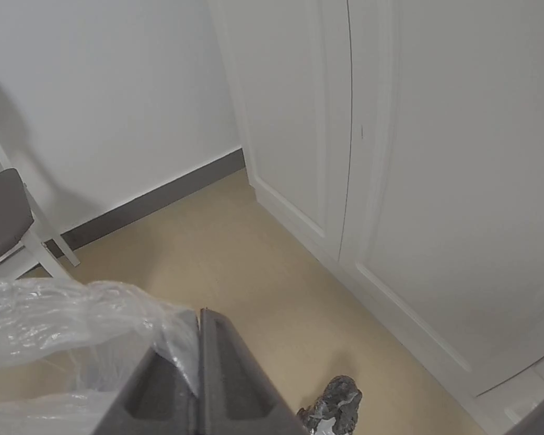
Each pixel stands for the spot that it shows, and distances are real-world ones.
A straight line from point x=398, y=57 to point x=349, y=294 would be 553 millimeters long.
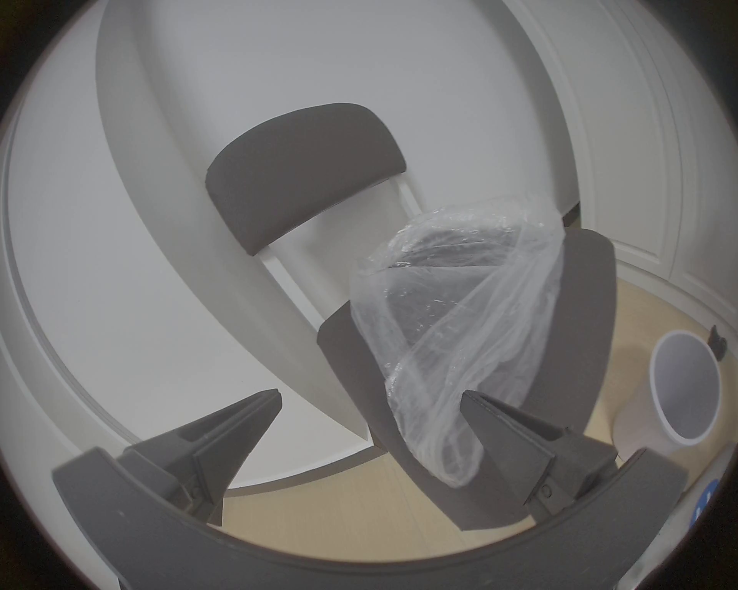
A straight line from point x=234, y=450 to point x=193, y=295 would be 262 millimeters long.
